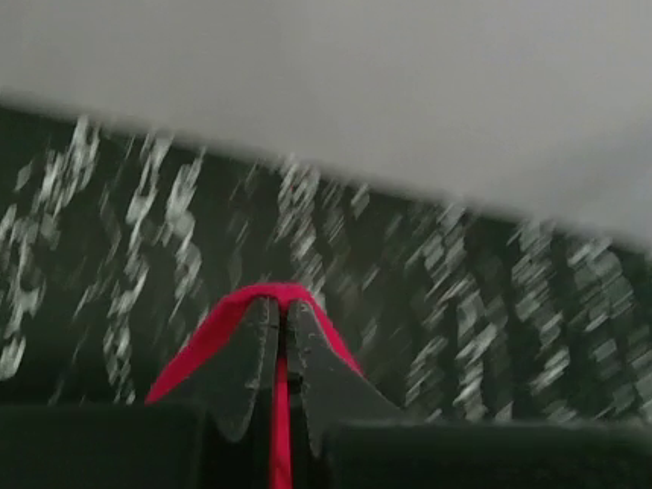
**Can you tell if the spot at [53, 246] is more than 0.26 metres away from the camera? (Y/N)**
Y

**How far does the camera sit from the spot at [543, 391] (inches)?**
28.0 inches

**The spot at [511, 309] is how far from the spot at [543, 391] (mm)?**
103 millimetres

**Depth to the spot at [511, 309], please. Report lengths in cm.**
74.8 centimetres

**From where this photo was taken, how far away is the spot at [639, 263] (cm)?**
90.5 centimetres

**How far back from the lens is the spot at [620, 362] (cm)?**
79.0 centimetres

